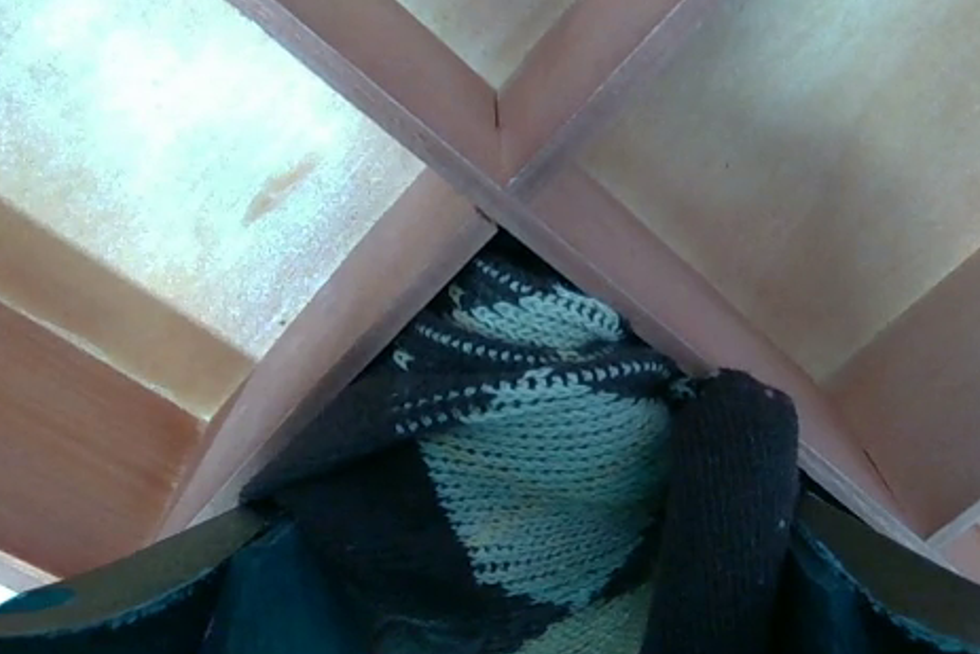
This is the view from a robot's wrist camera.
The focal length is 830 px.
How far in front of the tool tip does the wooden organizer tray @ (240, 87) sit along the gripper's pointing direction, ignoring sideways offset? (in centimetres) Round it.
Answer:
3cm
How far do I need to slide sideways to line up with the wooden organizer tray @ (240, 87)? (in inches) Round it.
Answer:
2in left
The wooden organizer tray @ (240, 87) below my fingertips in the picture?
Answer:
no
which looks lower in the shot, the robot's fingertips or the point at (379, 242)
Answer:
the robot's fingertips
